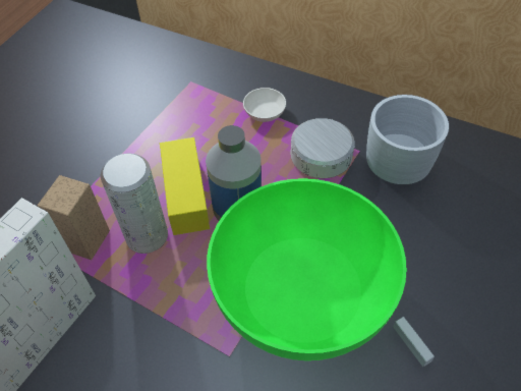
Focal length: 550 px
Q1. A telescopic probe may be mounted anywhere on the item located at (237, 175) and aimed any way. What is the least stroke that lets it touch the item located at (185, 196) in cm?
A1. About 0.7 centimetres.

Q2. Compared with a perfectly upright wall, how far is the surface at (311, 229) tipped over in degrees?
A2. About 48°.

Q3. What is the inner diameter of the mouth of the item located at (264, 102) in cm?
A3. About 6.0 centimetres.

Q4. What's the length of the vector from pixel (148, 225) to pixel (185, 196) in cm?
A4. About 6.6 centimetres.

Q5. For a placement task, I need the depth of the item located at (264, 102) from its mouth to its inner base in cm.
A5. About 1.5 centimetres.

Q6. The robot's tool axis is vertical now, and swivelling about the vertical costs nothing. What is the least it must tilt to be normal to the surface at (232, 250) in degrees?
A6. About 56°.

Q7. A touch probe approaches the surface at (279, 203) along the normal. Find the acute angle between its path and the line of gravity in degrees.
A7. About 71°.

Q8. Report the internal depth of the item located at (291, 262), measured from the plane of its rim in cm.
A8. About 7.0 centimetres.

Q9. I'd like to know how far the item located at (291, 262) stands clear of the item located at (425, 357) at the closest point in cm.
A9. About 2.3 centimetres.

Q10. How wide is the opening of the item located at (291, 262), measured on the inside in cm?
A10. About 20.3 centimetres.

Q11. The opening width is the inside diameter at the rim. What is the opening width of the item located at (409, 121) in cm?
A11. About 8.8 centimetres.

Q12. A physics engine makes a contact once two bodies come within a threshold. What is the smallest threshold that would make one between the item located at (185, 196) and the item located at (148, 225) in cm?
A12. About 0.6 centimetres.

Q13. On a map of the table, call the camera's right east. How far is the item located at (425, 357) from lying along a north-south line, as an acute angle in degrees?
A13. About 28°.

